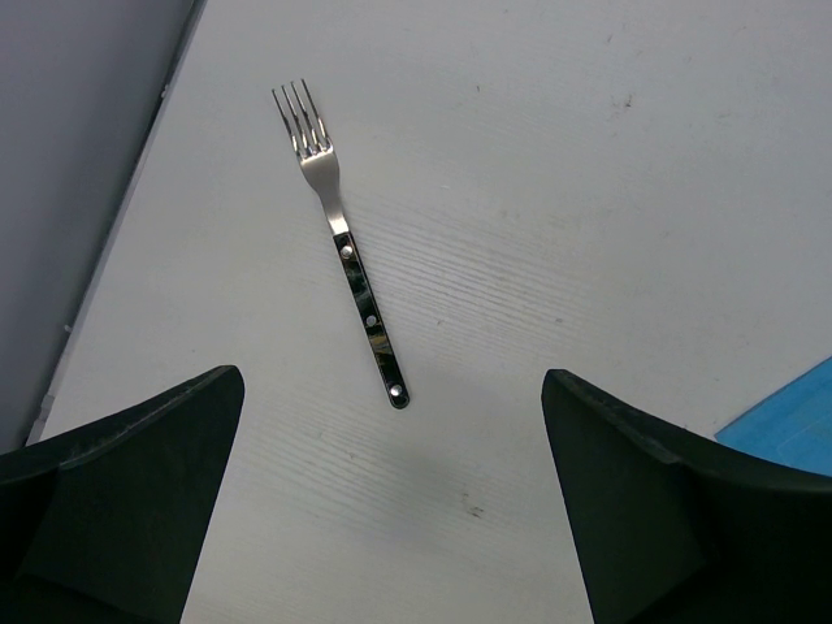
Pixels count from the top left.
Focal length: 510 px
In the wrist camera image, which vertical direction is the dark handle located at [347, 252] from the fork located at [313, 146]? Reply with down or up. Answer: down
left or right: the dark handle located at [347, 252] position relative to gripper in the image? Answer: left
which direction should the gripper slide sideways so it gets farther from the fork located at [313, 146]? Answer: right
